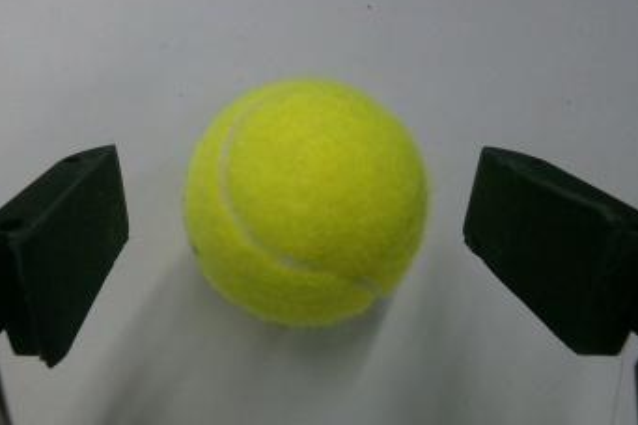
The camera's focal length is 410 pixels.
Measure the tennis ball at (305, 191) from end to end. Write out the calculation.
True size ≈ 6.0 cm
Endpoints: (305, 79), (305, 325)
Apparent size = 325 − 79 = 246 px
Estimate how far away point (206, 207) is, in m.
0.095
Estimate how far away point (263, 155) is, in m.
0.088
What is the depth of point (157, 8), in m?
0.192
